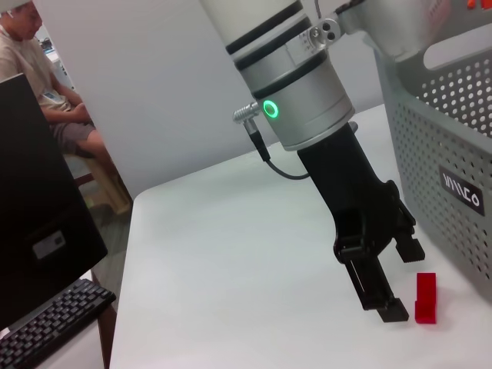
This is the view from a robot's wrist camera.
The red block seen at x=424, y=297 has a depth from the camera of 39 centimeters.
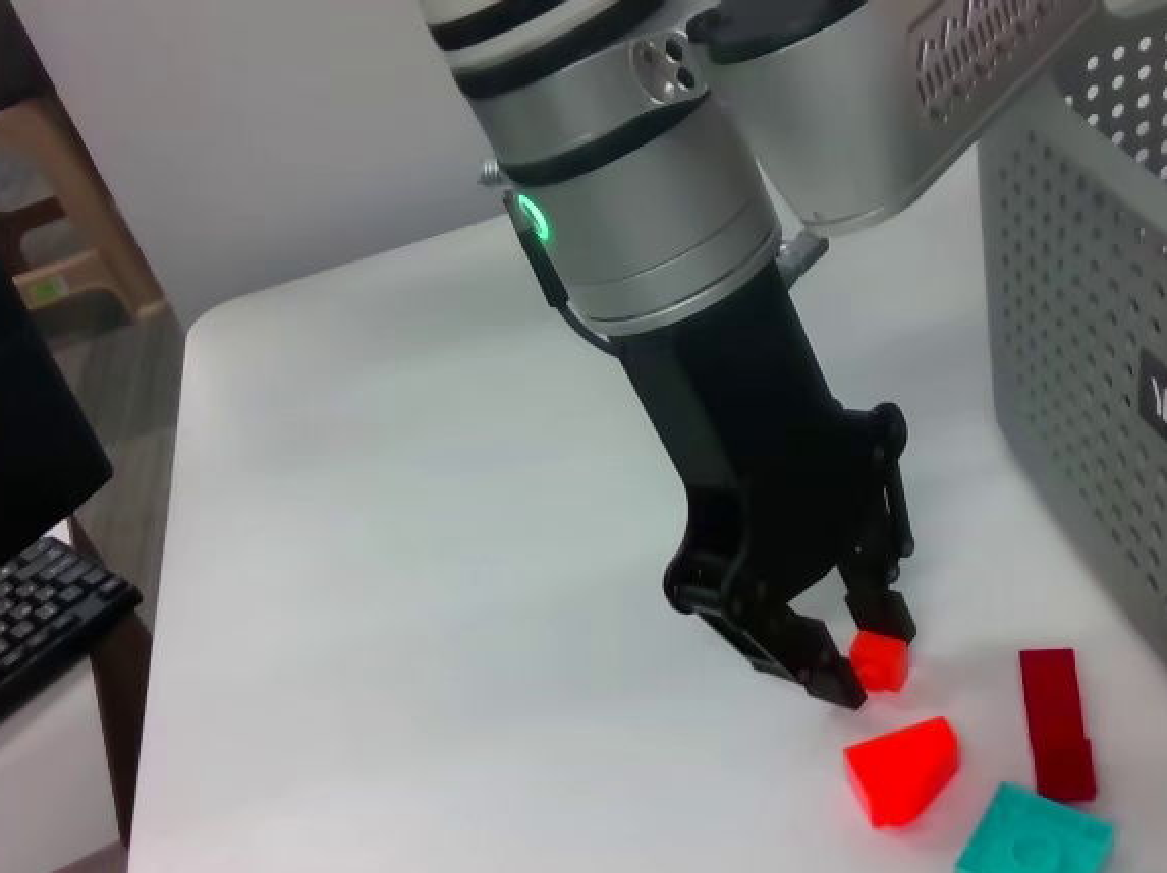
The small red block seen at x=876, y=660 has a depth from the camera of 39 centimeters.
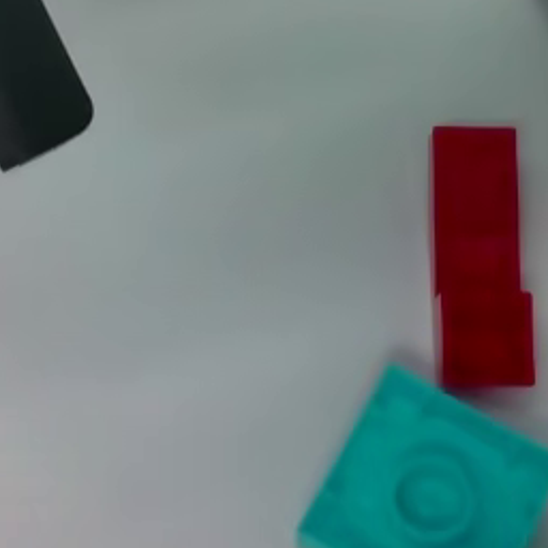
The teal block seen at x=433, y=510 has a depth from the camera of 20 centimeters.
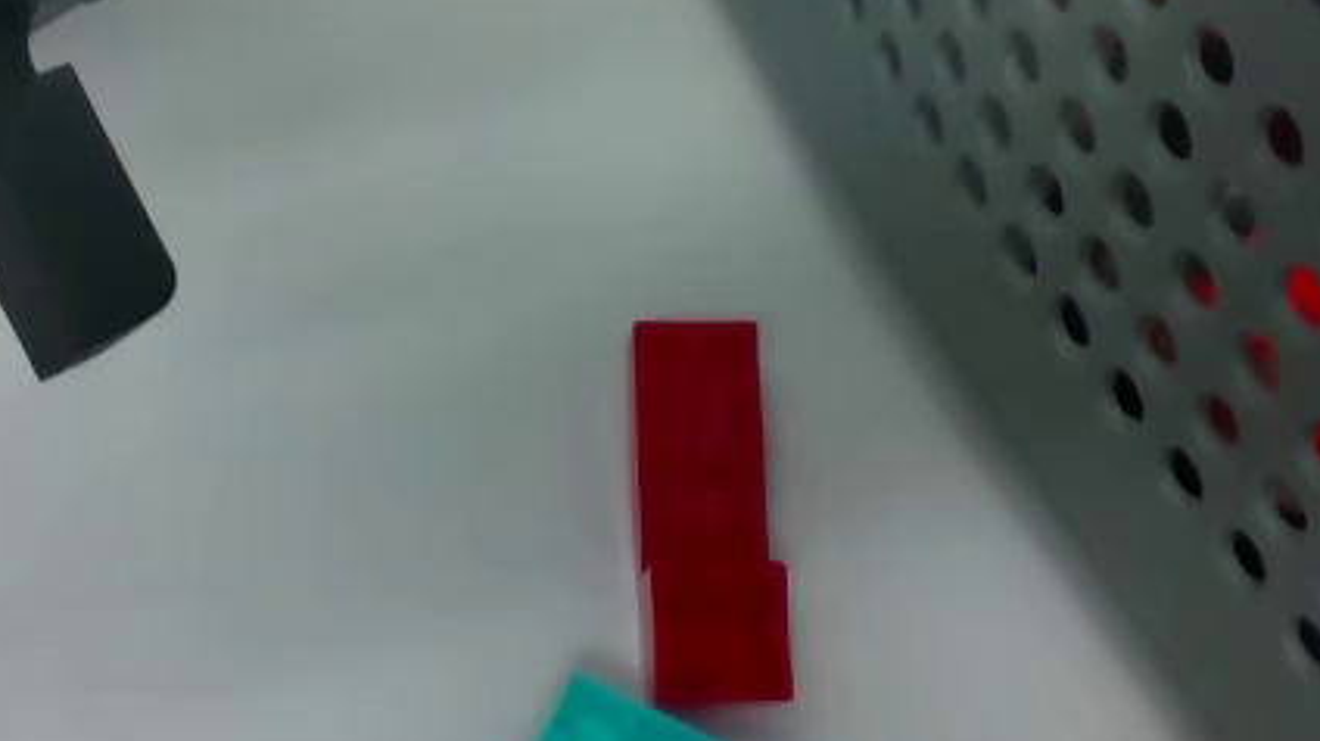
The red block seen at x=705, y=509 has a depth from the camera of 22 centimeters.
